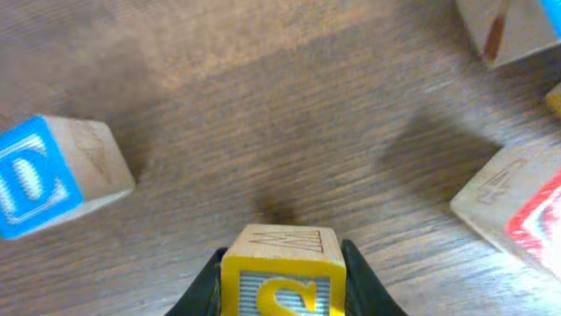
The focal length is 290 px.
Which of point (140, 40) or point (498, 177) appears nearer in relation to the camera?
point (498, 177)

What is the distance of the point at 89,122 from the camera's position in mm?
113

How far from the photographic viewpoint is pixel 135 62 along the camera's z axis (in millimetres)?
121

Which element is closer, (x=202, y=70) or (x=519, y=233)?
(x=519, y=233)

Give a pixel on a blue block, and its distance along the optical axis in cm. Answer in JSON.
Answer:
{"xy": [43, 180], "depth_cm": 9.4}

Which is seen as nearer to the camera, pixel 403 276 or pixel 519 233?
pixel 519 233

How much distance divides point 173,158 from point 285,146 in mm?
47

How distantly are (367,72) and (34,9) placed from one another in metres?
0.142

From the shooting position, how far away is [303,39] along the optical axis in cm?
11.6

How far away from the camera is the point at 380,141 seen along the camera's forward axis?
116 millimetres

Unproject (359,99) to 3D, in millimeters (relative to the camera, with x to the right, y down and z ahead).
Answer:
(31, -23, 116)

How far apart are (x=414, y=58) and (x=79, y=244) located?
16.1 cm

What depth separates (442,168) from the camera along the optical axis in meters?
0.115

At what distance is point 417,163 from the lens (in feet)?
0.379

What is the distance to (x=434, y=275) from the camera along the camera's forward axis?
11.7cm

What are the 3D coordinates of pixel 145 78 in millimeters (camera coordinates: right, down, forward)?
(-56, -33, 121)

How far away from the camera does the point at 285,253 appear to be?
7.9 centimetres

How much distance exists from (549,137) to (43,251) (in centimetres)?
21.5
